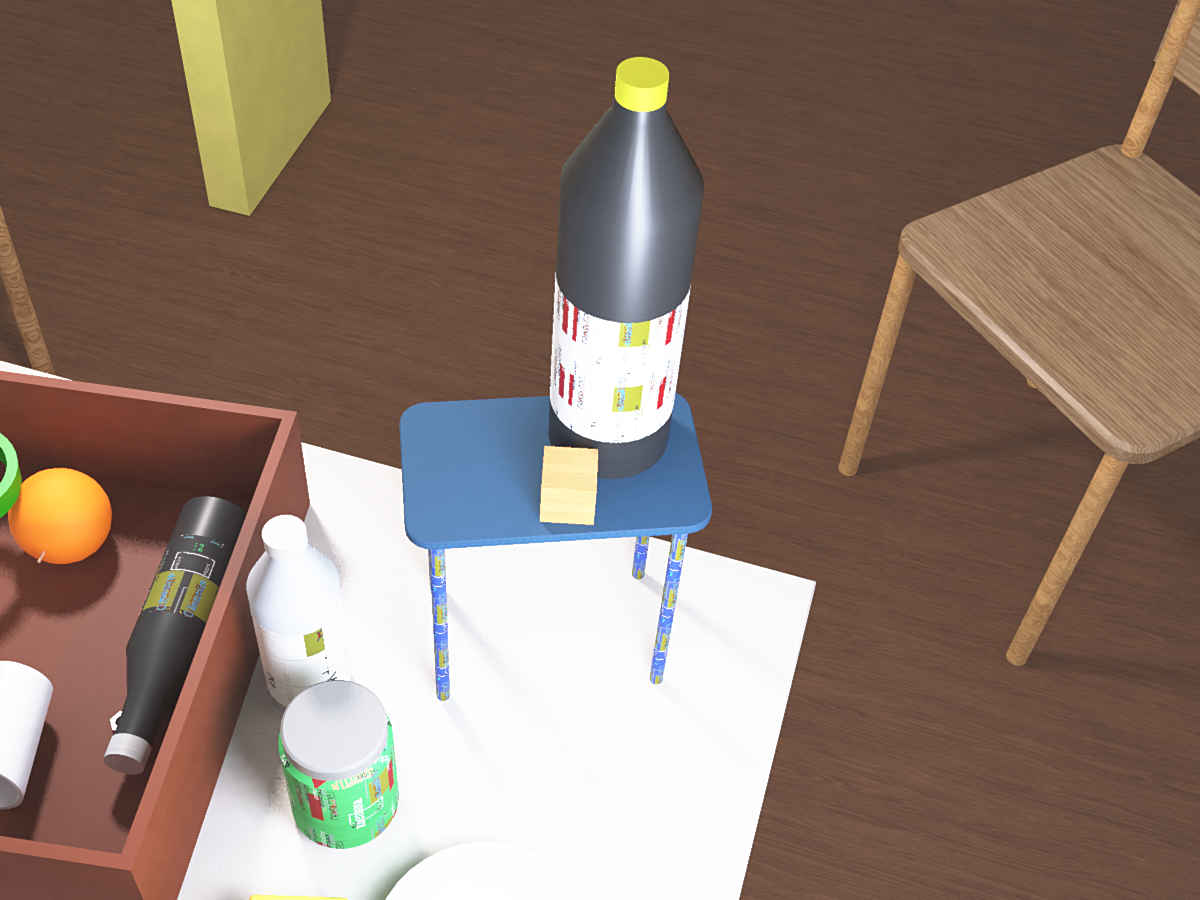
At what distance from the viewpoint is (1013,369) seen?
2368mm

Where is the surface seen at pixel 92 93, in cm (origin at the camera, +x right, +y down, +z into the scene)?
(-93.0, -65.4, 269.2)

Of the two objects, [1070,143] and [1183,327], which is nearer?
[1183,327]

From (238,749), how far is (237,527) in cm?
18.4

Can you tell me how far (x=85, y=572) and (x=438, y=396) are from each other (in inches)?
41.93

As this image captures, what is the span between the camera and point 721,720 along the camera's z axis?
3.841ft

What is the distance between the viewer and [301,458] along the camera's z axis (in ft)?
4.048

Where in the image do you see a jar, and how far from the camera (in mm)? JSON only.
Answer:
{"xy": [339, 764], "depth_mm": 997}

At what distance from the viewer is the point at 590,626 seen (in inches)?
48.09

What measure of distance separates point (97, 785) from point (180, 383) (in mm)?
1225

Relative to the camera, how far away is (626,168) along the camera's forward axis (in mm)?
853

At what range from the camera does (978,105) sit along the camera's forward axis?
2829mm

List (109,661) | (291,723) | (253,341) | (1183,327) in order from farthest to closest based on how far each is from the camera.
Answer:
(253,341) → (1183,327) → (109,661) → (291,723)

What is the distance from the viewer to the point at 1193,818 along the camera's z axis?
1864 millimetres

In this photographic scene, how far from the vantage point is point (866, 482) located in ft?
7.201

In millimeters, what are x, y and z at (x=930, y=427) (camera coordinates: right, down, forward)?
(512, -35, 2275)

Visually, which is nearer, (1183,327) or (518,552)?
(518,552)

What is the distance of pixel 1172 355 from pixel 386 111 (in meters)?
1.530
